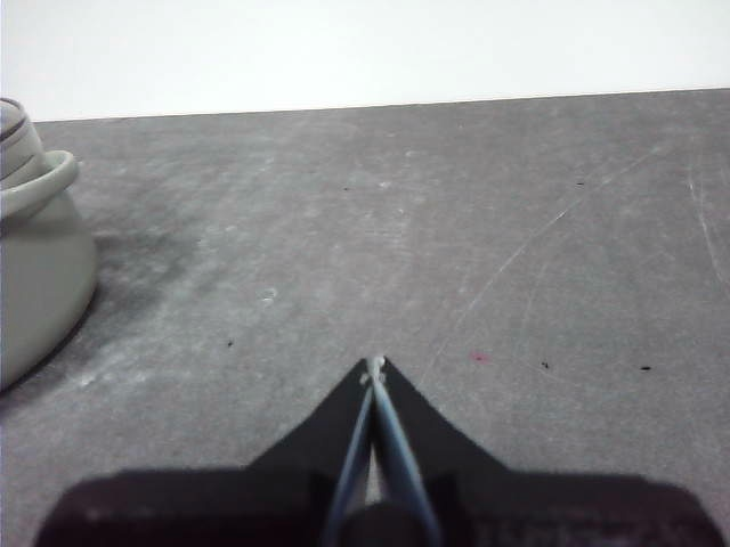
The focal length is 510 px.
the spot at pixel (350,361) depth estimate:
309mm
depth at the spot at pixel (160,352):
332mm
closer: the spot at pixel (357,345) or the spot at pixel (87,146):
The spot at pixel (357,345)
